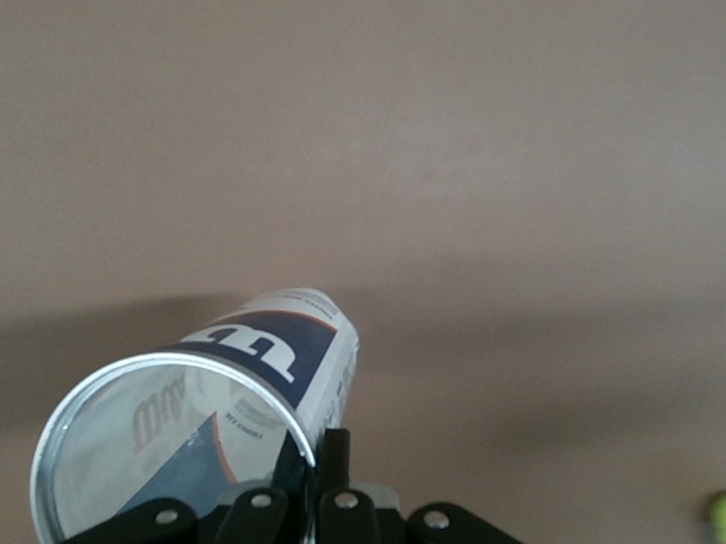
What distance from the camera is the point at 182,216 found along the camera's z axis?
406 millimetres

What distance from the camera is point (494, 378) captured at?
0.51 metres

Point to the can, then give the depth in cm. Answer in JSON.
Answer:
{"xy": [200, 418], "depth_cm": 21.9}

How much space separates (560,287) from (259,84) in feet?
1.08

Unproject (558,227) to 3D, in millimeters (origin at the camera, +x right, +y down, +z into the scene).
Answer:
(185, -42, 516)

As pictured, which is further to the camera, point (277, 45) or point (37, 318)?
point (277, 45)

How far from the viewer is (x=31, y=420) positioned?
0.39m

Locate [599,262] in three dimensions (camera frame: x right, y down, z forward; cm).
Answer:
(23.2, -1.0, 53.6)

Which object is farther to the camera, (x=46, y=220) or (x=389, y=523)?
(x=46, y=220)

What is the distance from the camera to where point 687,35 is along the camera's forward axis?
0.55 m

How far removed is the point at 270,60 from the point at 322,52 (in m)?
0.04

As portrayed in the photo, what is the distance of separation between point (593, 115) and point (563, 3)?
10.5cm

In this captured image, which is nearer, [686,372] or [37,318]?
[37,318]

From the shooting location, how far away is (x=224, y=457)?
8.33 inches

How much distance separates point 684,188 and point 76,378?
1.944 feet

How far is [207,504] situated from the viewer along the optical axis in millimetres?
194

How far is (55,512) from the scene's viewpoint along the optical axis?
163 mm

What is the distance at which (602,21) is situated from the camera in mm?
510
